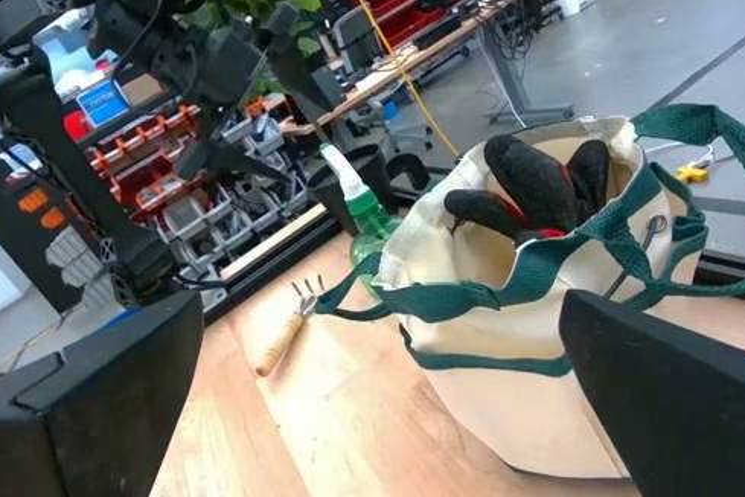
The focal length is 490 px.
Measured along the approach axis, the fingertips are short of the spray bottle at 378,223 by 391 mm.
The distance from the fingertips to the gardening bag at 473,291 is 124 mm.
